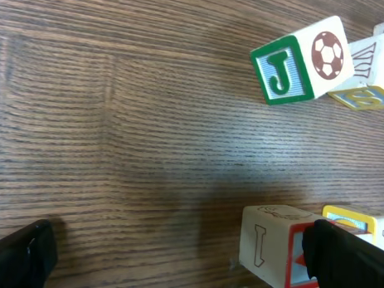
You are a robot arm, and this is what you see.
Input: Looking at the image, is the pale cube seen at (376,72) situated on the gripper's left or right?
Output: right
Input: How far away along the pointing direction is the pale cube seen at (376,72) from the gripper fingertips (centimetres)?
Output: 6.7 centimetres
